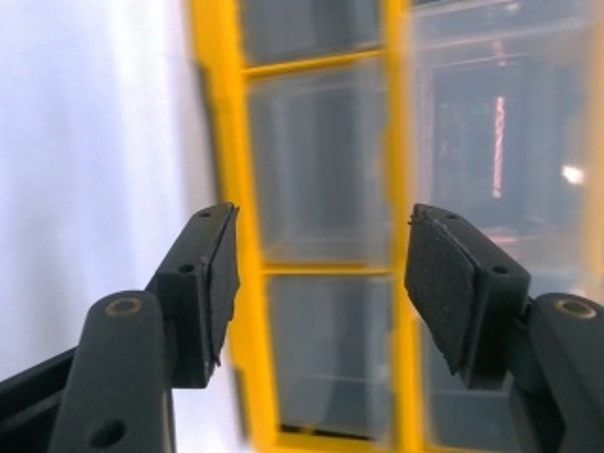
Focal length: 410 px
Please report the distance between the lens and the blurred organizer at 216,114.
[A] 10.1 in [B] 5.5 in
A

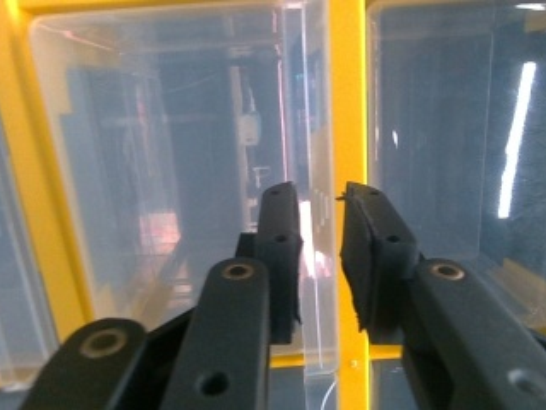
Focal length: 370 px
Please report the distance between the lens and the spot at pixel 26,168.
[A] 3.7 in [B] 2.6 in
A

